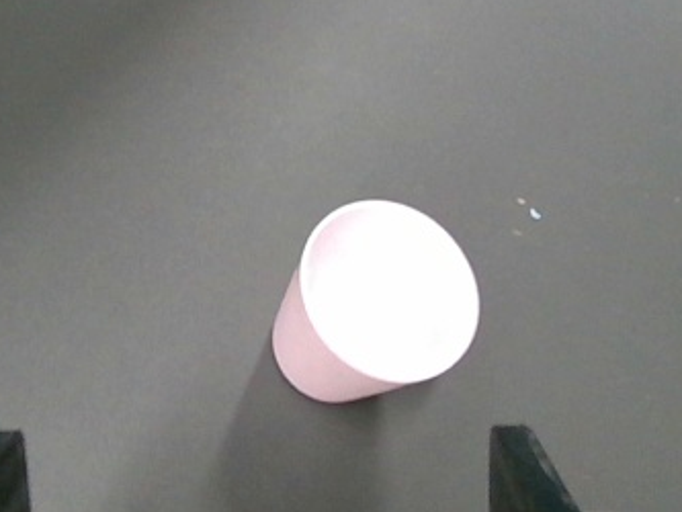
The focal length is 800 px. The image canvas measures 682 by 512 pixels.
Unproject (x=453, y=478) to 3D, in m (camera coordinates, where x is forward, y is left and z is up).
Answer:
(0.383, -0.052, -0.103)

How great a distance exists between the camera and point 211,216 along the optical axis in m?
0.40

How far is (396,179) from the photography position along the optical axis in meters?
0.44

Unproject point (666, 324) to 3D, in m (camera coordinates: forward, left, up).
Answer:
(0.464, -0.185, -0.038)

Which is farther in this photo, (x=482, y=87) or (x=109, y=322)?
(x=482, y=87)

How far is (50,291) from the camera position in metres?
0.35

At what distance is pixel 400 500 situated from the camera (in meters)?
0.37

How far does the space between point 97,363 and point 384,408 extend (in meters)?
0.13

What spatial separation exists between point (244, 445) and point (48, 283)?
0.11 meters

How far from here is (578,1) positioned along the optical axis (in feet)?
1.83

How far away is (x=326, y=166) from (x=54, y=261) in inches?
5.92

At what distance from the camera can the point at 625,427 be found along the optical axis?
0.43 meters

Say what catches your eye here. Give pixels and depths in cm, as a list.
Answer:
- pink cup (377, 306): 37.1 cm

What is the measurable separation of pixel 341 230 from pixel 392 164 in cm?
12.2

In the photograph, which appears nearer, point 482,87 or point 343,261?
point 343,261

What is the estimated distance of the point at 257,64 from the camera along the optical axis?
0.44 metres

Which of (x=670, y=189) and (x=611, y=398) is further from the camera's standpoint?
(x=670, y=189)

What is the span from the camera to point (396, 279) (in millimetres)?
359
